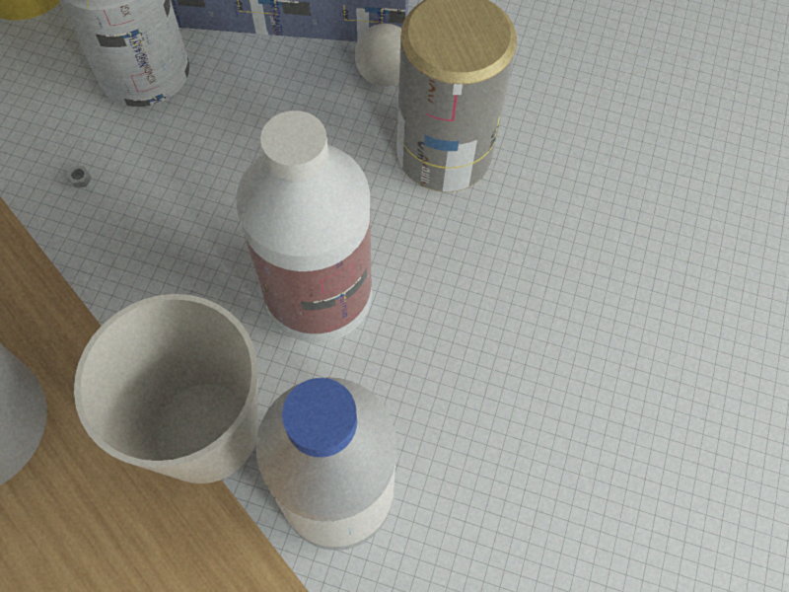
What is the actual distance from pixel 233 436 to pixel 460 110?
225 millimetres

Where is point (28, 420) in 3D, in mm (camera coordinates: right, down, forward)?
(-205, 70, 467)

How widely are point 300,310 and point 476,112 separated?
0.154m

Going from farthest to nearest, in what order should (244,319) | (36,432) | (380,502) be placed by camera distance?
1. (244,319)
2. (36,432)
3. (380,502)

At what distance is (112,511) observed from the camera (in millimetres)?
476

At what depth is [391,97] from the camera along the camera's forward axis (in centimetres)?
60.2

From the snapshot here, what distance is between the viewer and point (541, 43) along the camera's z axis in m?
0.624

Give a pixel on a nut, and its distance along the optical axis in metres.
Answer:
(76, 173), 0.567 metres

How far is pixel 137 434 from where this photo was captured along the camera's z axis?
18.15 inches

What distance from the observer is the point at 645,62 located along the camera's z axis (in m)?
0.618

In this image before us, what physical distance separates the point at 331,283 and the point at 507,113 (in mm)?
223

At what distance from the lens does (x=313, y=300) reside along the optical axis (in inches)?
18.24

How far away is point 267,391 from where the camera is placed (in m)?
0.509

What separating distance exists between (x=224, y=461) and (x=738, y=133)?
0.420m

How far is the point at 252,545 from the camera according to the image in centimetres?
47.0

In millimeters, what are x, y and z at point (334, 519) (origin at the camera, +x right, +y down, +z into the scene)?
(-27, 101, 380)

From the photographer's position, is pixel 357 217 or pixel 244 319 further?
pixel 244 319
